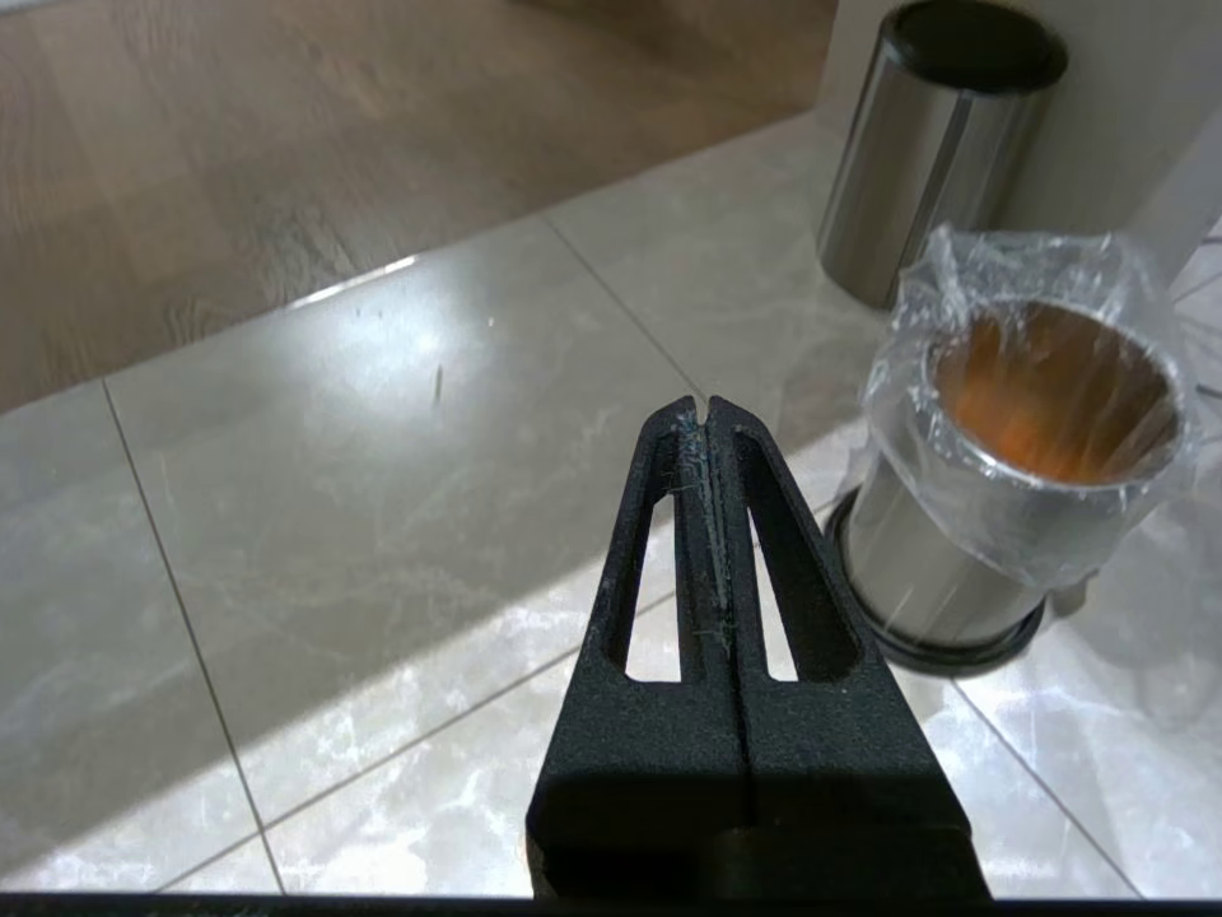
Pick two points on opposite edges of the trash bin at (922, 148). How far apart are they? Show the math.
Actual size ≈ 19.1 cm
Endpoints: (855, 118), (1005, 185)
Size in pixels = √((1005 - 855)² + (185 - 118)²) = 164 px
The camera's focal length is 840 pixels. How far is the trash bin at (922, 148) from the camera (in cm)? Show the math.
Depth = focal length · actual size / size in pixels = 840 · 19.1 / 164 = 97.8 cm
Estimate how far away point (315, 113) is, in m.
1.397
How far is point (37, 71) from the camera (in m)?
1.465
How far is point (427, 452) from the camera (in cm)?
96.4
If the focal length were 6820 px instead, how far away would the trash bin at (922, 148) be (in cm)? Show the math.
Depth = focal length · actual size / size in pixels = 6820 · 19.1 / 164 = 794.3 cm
